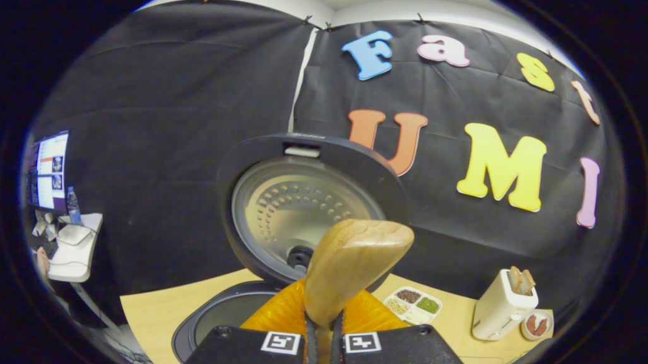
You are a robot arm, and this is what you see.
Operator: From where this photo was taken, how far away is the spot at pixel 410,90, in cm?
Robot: ~69.8 cm
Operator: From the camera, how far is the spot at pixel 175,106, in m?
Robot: ~0.721 m
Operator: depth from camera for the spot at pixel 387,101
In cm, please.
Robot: ~74.9 cm
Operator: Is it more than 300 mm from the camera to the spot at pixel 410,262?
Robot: Yes
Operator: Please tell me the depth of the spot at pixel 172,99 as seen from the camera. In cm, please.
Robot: ~69.4 cm
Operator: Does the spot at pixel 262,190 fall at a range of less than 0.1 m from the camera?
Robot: No
